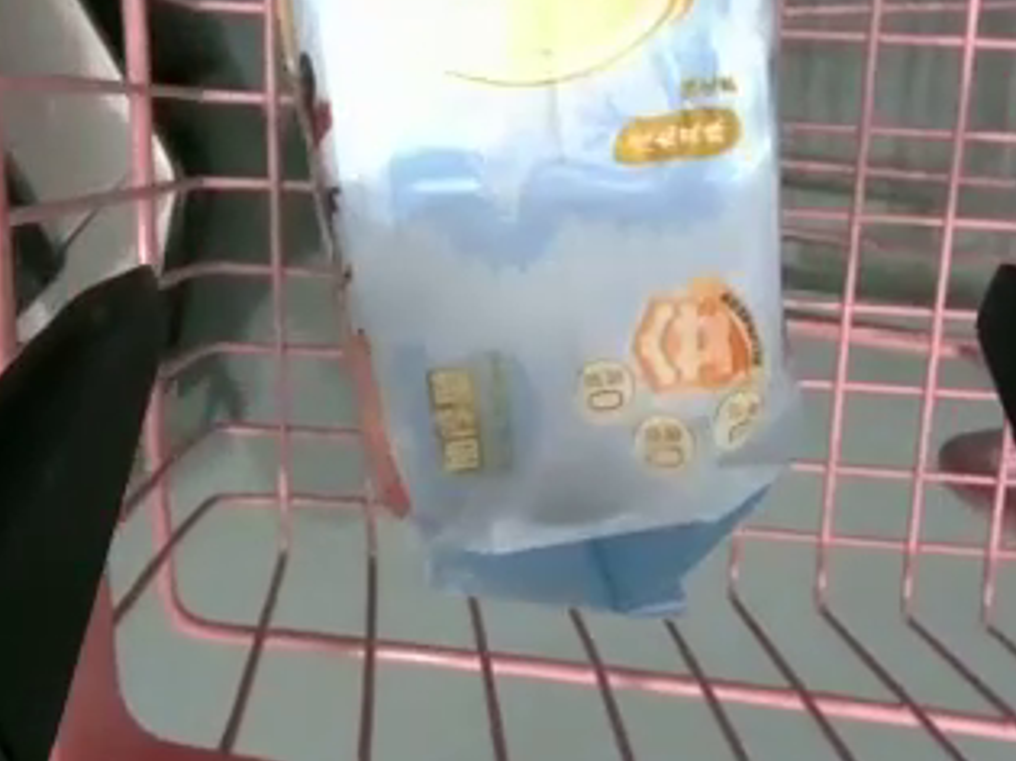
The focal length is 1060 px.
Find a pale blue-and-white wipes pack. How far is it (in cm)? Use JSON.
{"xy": [537, 146], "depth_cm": 16.5}
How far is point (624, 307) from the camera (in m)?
0.171
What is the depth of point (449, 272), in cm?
17.2
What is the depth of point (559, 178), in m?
0.166
